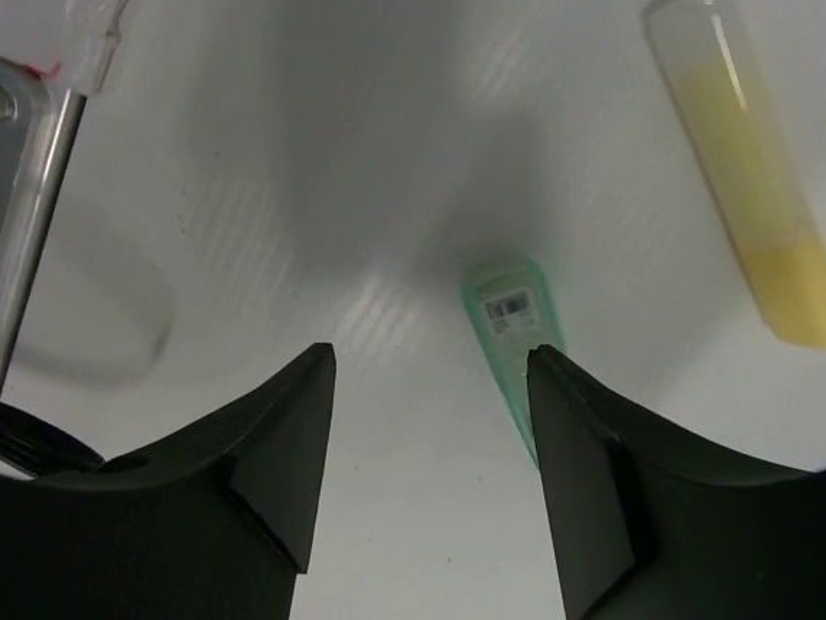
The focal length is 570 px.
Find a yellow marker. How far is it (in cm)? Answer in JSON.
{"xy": [696, 33], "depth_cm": 16.0}
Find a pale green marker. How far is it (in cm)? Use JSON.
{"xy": [507, 295], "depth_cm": 17.9}
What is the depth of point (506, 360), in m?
0.18
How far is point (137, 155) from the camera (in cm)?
16.7
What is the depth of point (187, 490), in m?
0.06
